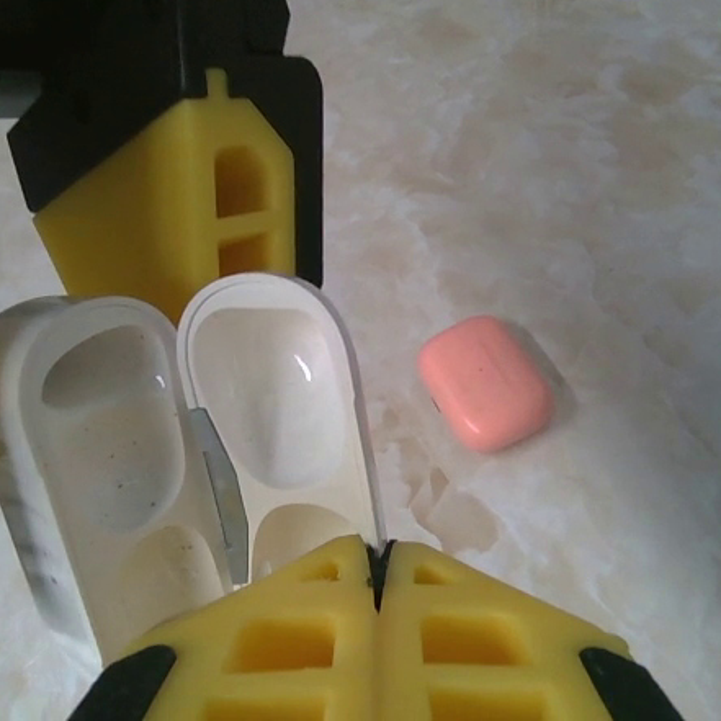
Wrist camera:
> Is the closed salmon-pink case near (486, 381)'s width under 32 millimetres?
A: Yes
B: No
B: No
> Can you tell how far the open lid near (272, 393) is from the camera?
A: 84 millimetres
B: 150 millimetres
A: 84 millimetres
